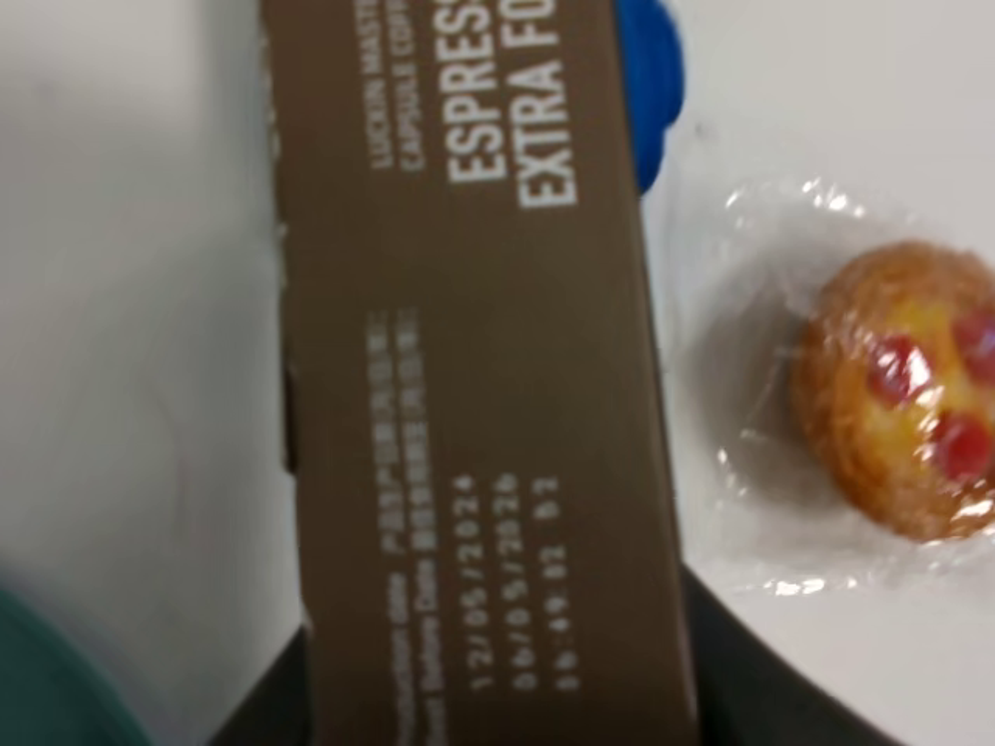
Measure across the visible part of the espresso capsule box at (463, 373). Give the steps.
True size ≈ 3.1 cm
Edges: (283, 378), (656, 368)
Size in the image = √((656 - 283)² + (378 - 368)²) = 373 px
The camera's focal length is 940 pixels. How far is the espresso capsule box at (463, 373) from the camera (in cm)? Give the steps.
Distance from the camera = focal length × true size / size in the image = 940 × 3.1 / 373 = 7.8 cm
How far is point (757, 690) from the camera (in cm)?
7.9
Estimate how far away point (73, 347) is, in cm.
16.9
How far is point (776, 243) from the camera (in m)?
0.22
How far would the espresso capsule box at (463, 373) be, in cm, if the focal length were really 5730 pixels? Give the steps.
Distance from the camera = focal length × true size / size in the image = 5730 × 3.1 / 373 = 47.6 cm
